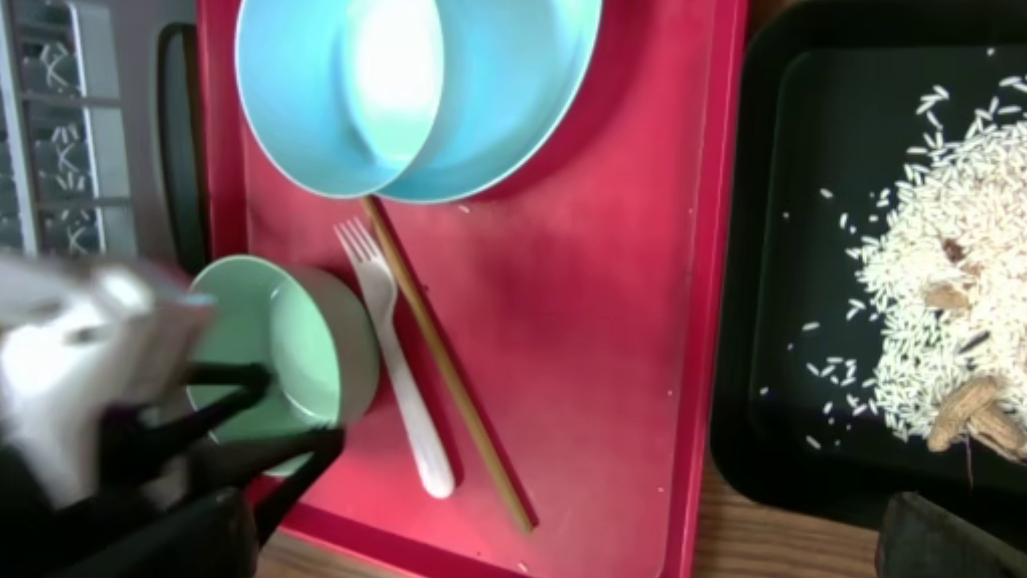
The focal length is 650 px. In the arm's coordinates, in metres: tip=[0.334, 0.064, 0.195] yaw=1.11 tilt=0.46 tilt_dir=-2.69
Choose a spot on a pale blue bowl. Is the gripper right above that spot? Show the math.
Pale blue bowl: at (337, 51)
Where the gripper would land: (729, 311)
Gap right in the picture ≈ -0.209 m
Gap up in the picture ≈ 0.116 m
Picture right, in the arm's axes = (cos(yaw), sin(yaw)) = (cos(1.11), sin(1.11)) = (0.445, 0.896)
Picture up, in the arm's axes = (-sin(yaw), cos(yaw)) = (-0.896, 0.445)
Move = gap right · picture right + gap up · picture up = -0.209 · (0.445, 0.896) + 0.116 · (-0.896, 0.445) = (-0.197, -0.136) m
New position = tip + move = (0.334, 0.064) + (-0.197, -0.136) = (0.137, -0.072) m
Length of the move = √((-0.197)² + (-0.136)²) = 0.239 m
Lined up (within 0.02 m)? 0.239 ≥ 0.02, so no
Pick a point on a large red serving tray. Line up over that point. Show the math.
Large red serving tray: at (568, 267)
Where the gripper would land: (729, 311)
Gap right in the picture ≈ -0.081 m
Gap up in the picture ≈ 0.008 m
Picture right, in the arm's axes = (cos(yaw), sin(yaw)) = (cos(1.11), sin(1.11)) = (0.445, 0.896)
Picture up, in the arm's axes = (-sin(yaw), cos(yaw)) = (-0.896, 0.445)
Move = gap right · picture right + gap up · picture up = -0.081 · (0.445, 0.896) + 0.008 · (-0.896, 0.445) = (-0.043, -0.069) m
New position = tip + move = (0.334, 0.064) + (-0.043, -0.069) = (0.291, -0.005) m
Length of the move = √((-0.043)² + (-0.069)²) = 0.081 m
Already lined up (within 0.02 m)? 0.081 ≥ 0.02, so no
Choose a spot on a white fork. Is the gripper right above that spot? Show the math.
White fork: at (364, 253)
Where the gripper would land: (729, 311)
Gap right in the picture ≈ -0.198 m
Gap up in the picture ≈ 0.010 m
Picture right, in the arm's axes = (cos(yaw), sin(yaw)) = (cos(1.11), sin(1.11)) = (0.445, 0.896)
Picture up, in the arm's axes = (-sin(yaw), cos(yaw)) = (-0.896, 0.445)
Move = gap right · picture right + gap up · picture up = -0.198 · (0.445, 0.896) + 0.010 · (-0.896, 0.445) = (-0.097, -0.173) m
New position = tip + move = (0.334, 0.064) + (-0.097, -0.173) = (0.237, -0.109) m
Length of the move = √((-0.097)² + (-0.173)²) = 0.198 m
Lined up (within 0.02 m)? 0.198 ≥ 0.02, so no
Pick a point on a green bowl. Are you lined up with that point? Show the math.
Green bowl: at (293, 324)
Where the gripper would land: (729, 311)
Gap right in the picture ≈ -0.256 m
Gap up in the picture ≈ -0.035 m
Picture right, in the arm's axes = (cos(yaw), sin(yaw)) = (cos(1.11), sin(1.11)) = (0.445, 0.896)
Picture up, in the arm's axes = (-sin(yaw), cos(yaw)) = (-0.896, 0.445)
Move = gap right · picture right + gap up · picture up = -0.256 · (0.445, 0.896) + (-0.035) · (-0.896, 0.445) = (-0.083, -0.245) m
New position = tip + move = (0.334, 0.064) + (-0.083, -0.245) = (0.251, -0.181) m
Length of the move = √((-0.083)² + (-0.245)²) = 0.259 m
Lined up (within 0.02 m)? 0.259 ≥ 0.02, so no
